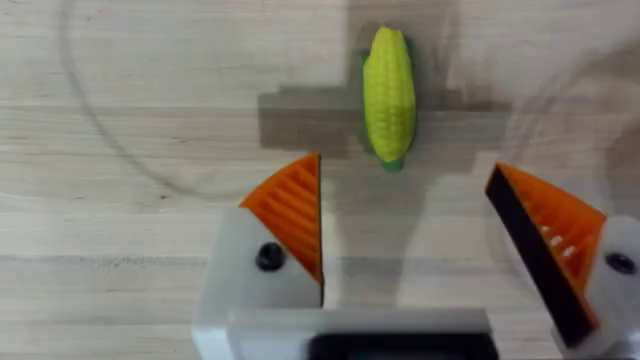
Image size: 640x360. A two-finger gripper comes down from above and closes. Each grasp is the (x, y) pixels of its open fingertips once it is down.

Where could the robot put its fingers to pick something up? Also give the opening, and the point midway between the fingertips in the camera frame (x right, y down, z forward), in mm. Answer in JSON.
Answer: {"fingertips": [[346, 105], [424, 100]], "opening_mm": 53, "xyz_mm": [47, -55, 249]}

